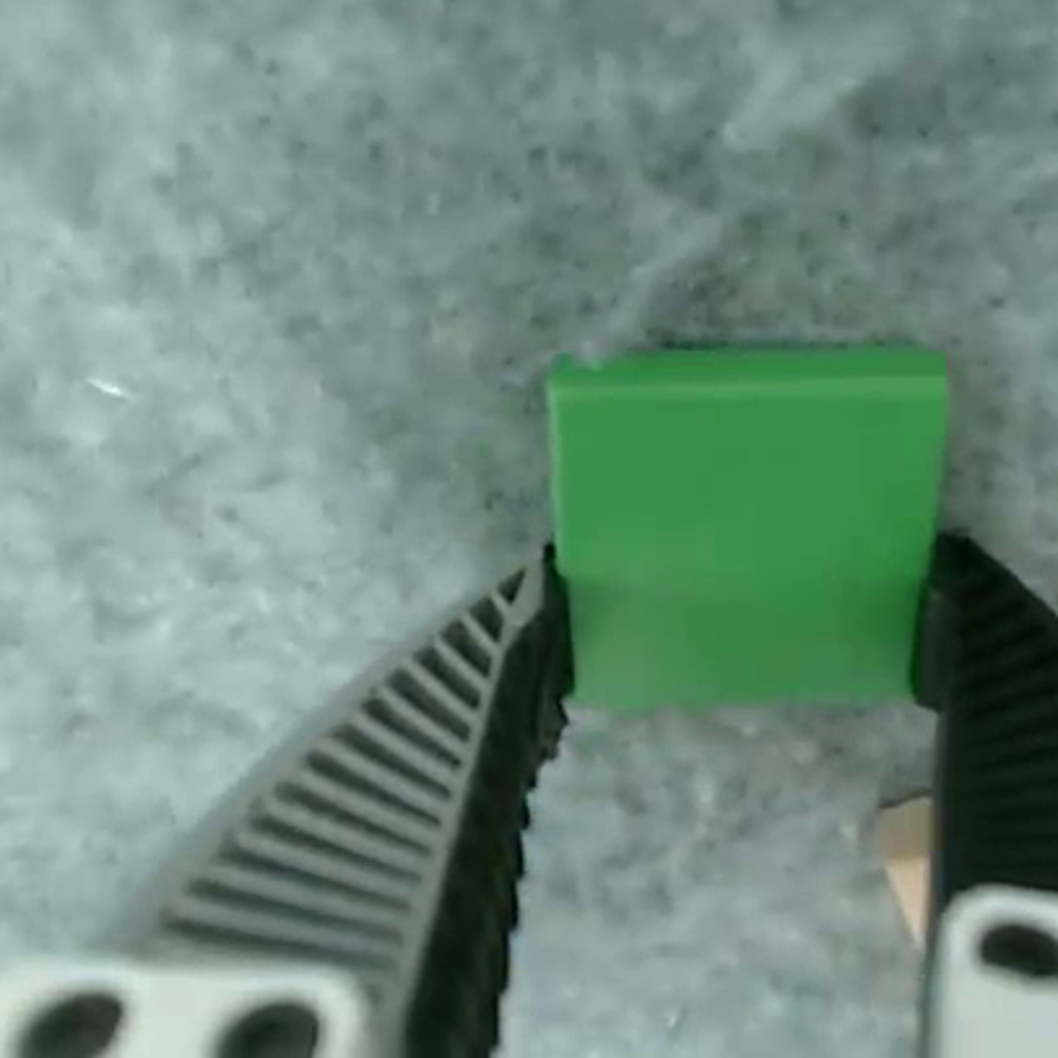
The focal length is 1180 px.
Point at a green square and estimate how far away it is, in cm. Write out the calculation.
Pixel: (744, 497)
Endpoints: (557, 532), (934, 523)
Span in pixels = √((934 - 557)² + (532 - 523)²) = 377 px
Physical span ≈ 3.5 cm
Distance = focal length × physical span / span in pixels = 1180 × 3.5 / 377 = 11.0 cm
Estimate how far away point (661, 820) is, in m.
0.13
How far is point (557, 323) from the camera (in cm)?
11.1
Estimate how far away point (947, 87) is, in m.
0.10
